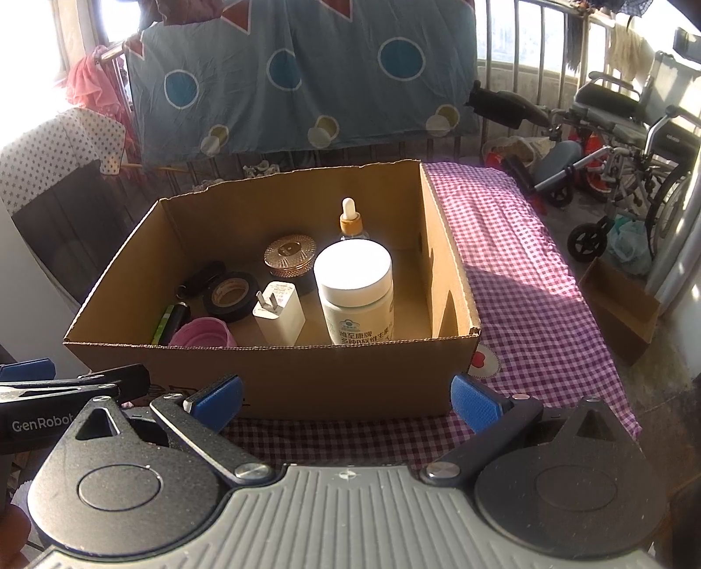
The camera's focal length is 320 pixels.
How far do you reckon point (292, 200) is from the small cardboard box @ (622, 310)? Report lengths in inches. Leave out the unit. 39.7
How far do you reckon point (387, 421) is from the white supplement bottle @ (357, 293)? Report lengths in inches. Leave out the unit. 4.2
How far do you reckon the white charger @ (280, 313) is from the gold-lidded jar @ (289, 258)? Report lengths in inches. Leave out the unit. 2.8
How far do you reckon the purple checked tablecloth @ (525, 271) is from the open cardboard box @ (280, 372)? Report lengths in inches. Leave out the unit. 11.0
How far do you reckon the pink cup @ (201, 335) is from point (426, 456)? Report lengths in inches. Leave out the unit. 9.0
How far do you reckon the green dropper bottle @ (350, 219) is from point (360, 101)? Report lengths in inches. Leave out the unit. 49.4
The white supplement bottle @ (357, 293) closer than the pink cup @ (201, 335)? Yep
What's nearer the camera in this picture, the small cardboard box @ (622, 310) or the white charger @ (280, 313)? white charger
